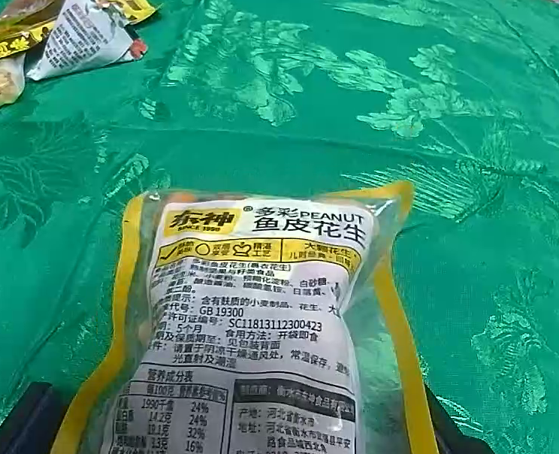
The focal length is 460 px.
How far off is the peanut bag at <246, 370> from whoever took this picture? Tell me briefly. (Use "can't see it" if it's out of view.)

95 millimetres.

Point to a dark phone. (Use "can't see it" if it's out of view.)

can't see it

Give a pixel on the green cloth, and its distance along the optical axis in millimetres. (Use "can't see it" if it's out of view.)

<455, 107>, 226 millimetres

